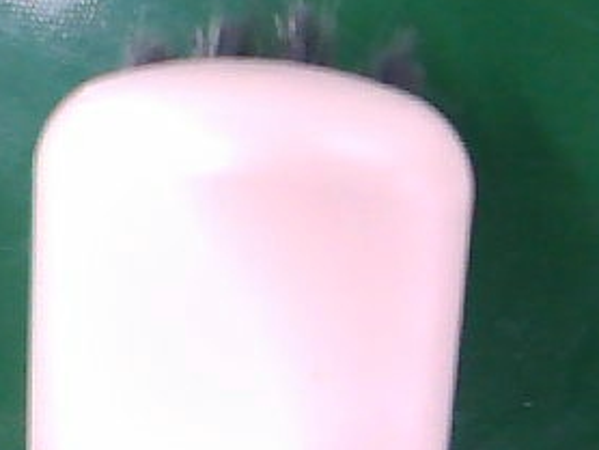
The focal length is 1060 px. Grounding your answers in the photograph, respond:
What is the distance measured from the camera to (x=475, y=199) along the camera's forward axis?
0.185 metres

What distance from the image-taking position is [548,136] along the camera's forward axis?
0.596 ft

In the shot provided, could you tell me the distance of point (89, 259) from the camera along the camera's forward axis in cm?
9.8

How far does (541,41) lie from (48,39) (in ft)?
0.266

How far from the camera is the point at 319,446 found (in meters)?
0.099

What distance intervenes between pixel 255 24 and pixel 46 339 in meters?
0.088

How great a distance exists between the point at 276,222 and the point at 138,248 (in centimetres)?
1.3

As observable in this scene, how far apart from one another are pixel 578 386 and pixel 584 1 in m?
0.067

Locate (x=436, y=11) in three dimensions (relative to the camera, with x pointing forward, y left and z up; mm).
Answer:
(177, -22, 34)

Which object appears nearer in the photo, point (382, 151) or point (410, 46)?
point (382, 151)

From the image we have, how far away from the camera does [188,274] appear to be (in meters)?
0.095

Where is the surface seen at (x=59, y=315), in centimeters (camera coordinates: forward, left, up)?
(10.2, 2.3, -0.9)

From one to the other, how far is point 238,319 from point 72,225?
0.061ft

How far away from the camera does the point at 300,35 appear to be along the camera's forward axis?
0.584ft

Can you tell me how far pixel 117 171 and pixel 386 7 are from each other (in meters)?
0.092

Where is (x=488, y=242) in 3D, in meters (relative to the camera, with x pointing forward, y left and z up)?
(0.187, -0.032, -0.003)

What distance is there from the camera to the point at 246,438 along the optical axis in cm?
9.8

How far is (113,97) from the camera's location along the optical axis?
0.100m

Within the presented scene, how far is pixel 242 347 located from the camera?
97mm

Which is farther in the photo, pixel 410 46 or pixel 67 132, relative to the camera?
pixel 410 46
